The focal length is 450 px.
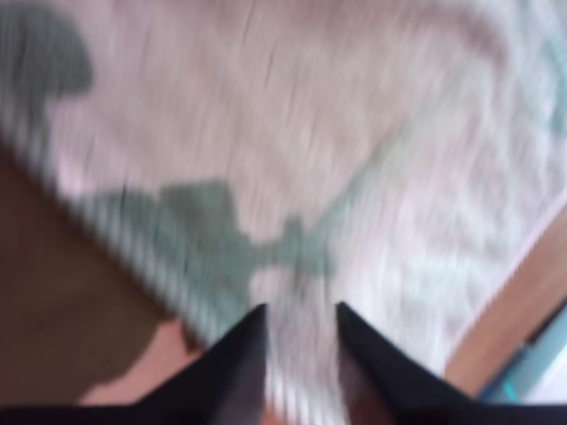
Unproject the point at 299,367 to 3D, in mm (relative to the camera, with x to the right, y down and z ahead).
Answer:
(7, 70, 203)

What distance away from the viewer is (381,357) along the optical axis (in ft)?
0.31

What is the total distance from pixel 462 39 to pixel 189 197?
18.3 centimetres

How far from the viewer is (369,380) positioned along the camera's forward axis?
0.09 meters

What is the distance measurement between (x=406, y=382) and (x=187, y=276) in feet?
0.37

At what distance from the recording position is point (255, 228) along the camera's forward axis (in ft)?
0.64

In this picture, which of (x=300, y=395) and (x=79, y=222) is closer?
(x=79, y=222)

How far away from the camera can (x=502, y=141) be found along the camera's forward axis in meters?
0.27

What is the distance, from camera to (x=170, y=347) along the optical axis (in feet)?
0.58

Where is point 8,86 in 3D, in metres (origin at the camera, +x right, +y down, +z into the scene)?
(-0.092, -0.042, 0.153)

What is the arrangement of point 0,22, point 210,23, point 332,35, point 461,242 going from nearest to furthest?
point 0,22, point 210,23, point 332,35, point 461,242

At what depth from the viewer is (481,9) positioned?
10.49 inches

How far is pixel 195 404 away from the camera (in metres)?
0.08

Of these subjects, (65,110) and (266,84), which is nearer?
(65,110)

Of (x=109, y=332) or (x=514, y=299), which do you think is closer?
(x=109, y=332)

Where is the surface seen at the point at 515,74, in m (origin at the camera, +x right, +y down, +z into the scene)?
(0.142, -0.084, 0.280)

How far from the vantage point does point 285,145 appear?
20.3 cm

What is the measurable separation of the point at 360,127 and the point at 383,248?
61 mm

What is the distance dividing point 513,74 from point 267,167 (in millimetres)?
180

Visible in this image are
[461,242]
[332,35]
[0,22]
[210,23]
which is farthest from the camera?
[461,242]

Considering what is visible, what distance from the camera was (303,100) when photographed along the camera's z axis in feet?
0.68

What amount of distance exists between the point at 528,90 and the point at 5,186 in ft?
0.94

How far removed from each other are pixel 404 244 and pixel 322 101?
8.4cm
